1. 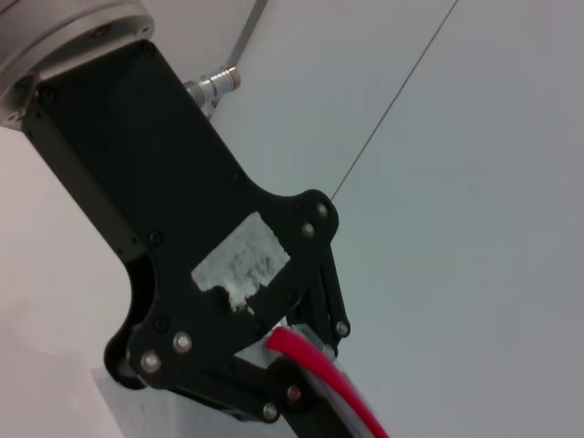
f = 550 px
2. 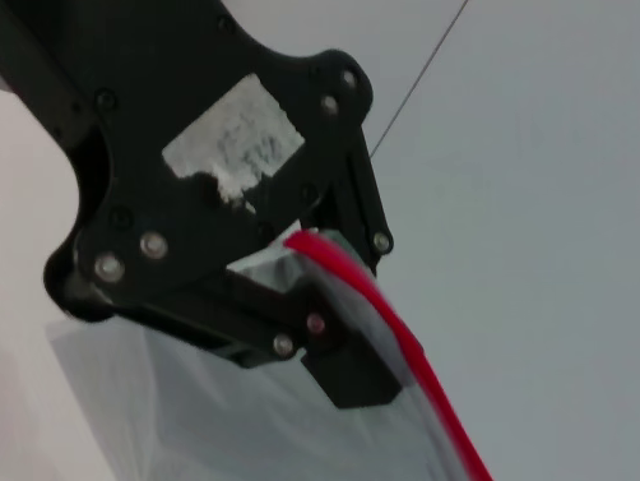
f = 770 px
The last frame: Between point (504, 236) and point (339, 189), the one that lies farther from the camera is point (504, 236).
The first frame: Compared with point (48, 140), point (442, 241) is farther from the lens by 9.3 in.
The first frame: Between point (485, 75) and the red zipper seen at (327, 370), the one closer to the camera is the red zipper seen at (327, 370).
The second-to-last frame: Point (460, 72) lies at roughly 13.7 in from the camera.
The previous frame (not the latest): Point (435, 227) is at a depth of 13.7 in.
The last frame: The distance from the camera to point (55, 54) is 4.0 in.
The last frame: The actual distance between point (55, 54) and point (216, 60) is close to 0.9 in.
